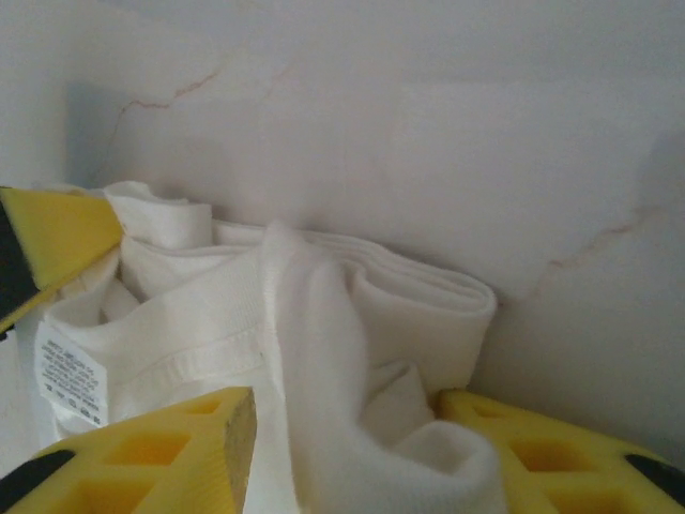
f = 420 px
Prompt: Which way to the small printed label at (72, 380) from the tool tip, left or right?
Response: left

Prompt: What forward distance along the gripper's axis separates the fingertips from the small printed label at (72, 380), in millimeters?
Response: approx. 27 millimeters

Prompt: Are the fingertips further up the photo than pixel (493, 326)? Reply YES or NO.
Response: NO

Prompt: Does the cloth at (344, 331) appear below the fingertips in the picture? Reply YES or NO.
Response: NO

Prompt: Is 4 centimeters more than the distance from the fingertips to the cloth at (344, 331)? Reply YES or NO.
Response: YES

